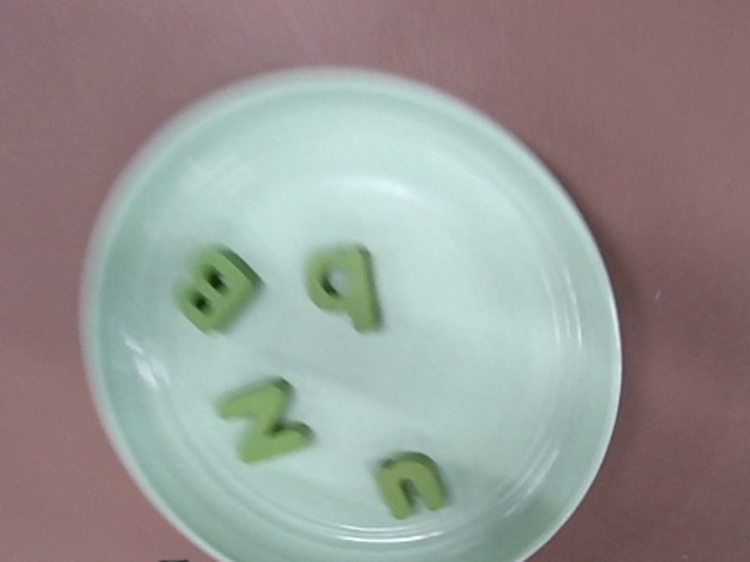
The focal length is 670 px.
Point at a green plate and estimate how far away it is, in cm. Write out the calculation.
Location: (563, 239)
Endpoints: (129, 167), (573, 509)
Apparent size = sqrt((573 - 129)^2 + (509 - 167)^2) = 560 px
Physical size: about 19.8 cm
Distance = focal length * physical size / apparent size = 670 * 19.8 / 560 = 23.7 cm
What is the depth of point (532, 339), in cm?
24.7
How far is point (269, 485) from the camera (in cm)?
28.1
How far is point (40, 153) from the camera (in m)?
0.267
